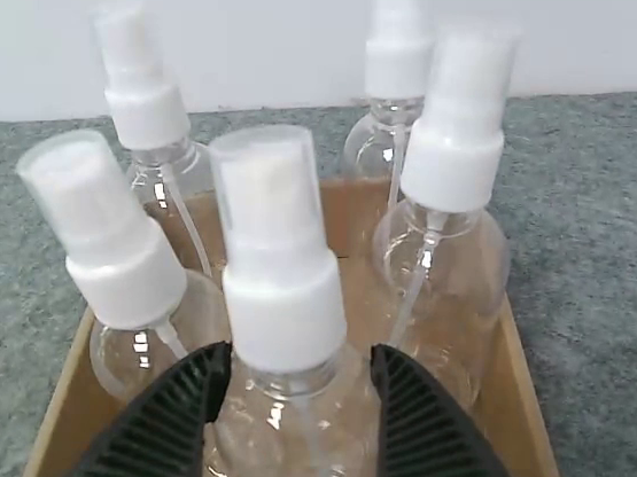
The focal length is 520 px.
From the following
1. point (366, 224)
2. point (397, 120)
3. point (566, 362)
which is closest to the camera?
point (397, 120)

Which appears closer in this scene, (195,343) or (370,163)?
(195,343)

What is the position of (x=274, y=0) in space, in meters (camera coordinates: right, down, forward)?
(-0.027, -0.147, 0.325)

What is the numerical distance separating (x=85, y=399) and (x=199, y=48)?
0.251 m

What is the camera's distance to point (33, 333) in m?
0.256

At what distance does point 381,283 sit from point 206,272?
80mm

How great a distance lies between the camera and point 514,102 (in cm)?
34.7

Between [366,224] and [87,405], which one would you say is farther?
[366,224]

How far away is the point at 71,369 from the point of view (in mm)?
177

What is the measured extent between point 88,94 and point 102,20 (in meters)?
0.265

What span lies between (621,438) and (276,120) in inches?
10.76

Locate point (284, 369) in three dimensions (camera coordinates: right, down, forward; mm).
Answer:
(-7, 25, 97)

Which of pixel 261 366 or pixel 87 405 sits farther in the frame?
pixel 87 405

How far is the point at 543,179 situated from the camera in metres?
0.292

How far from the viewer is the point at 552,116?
331mm

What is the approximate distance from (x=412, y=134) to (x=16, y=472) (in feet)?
0.669

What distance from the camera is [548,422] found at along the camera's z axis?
19.9 centimetres

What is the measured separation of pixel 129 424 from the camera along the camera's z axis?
8.5 centimetres

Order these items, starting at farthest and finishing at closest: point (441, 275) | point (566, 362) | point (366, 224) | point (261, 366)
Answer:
point (366, 224)
point (566, 362)
point (441, 275)
point (261, 366)

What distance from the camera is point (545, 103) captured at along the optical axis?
342 millimetres

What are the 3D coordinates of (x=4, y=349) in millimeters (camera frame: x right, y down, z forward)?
(-152, 54, 252)

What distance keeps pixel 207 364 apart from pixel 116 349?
0.140 ft

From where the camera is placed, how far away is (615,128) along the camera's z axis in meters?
0.315
